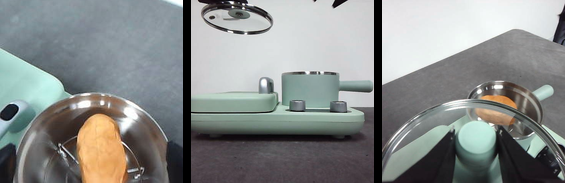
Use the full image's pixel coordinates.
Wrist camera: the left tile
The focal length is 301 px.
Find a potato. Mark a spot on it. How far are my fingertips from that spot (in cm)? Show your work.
Where the fingertips would meet: at (92, 152), depth ≈ 12.3 cm
Potato: at (102, 157), depth ≈ 29.5 cm
Forward = object depth - fingertip depth = 29.5 - 12.3 = 17.2 cm
Right of the fingertips ≈ 1.0 cm
Down from the fingertips ≈ 4.7 cm
Straight-line distance = √(forward² + right² + down²) = √(17.2² + 1.0² + 4.7²) = 17.9 cm
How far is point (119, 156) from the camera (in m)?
0.296
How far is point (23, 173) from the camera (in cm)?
28.5
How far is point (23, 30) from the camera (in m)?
0.583
